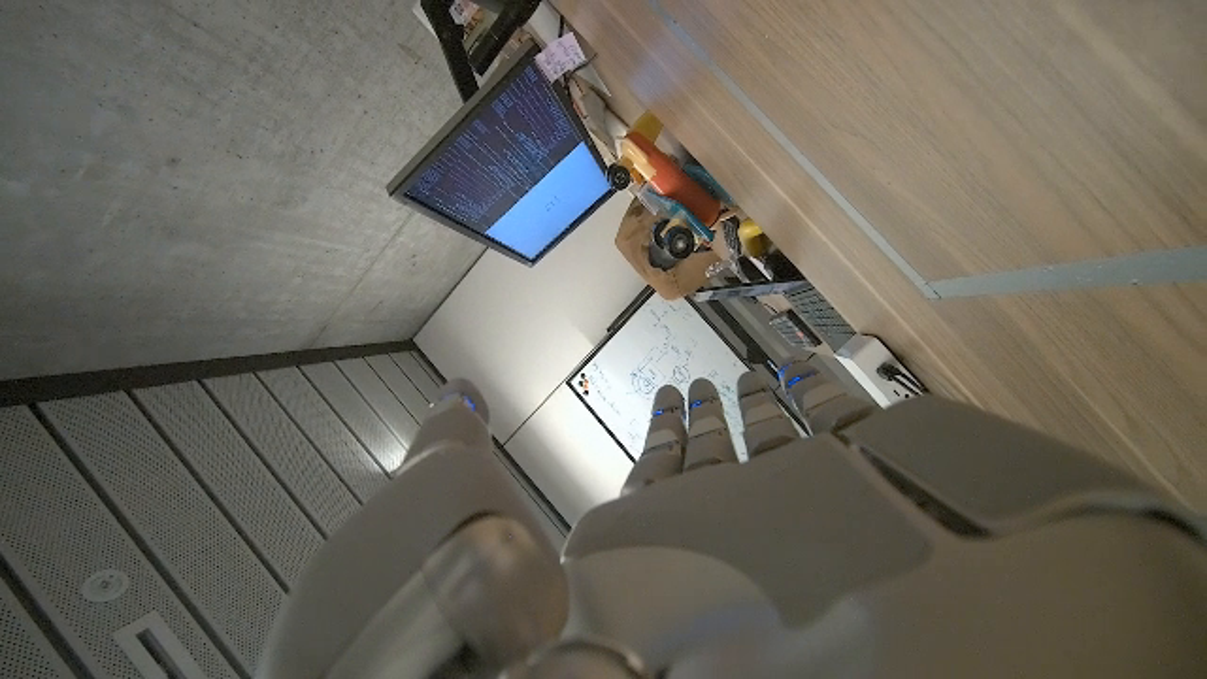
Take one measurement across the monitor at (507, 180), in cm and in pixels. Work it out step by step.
True size ≈ 36.4 cm
Edges: (459, 231), (574, 111)
Size in the image = √((574 - 459)² + (231 - 111)²) = 166 px
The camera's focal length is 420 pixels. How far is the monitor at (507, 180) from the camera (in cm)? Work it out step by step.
Distance from the camera = focal length · true size / size in the image = 420 · 36.4 / 166 = 92.1 cm
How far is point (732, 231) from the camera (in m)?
0.930
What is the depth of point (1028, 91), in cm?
19.2
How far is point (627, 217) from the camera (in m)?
1.972
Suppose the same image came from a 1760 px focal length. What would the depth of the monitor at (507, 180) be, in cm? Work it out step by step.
Distance from the camera = focal length · true size / size in the image = 1760 · 36.4 / 166 = 385.9 cm
